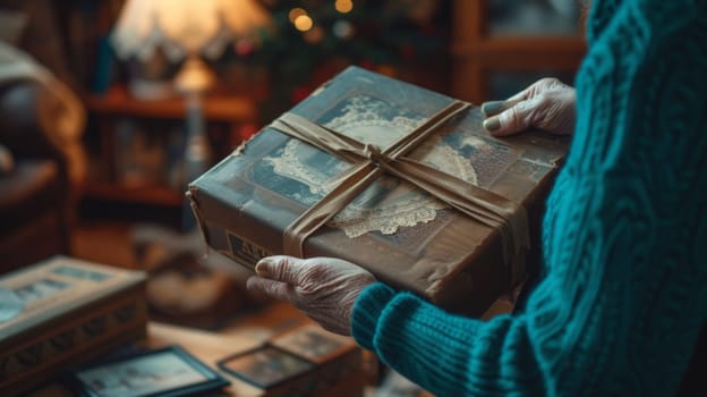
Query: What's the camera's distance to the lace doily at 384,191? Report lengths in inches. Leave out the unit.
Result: 44.5
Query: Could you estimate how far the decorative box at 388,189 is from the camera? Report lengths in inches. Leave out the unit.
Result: 44.6
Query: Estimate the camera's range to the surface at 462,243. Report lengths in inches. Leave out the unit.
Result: 41.9
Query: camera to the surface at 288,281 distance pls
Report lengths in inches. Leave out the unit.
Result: 43.3
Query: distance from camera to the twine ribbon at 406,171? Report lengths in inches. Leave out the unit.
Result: 44.7
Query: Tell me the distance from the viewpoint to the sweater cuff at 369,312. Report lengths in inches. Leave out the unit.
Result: 40.3
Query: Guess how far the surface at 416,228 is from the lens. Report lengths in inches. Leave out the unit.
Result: 42.8
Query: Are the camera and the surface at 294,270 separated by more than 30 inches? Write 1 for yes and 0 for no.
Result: 1
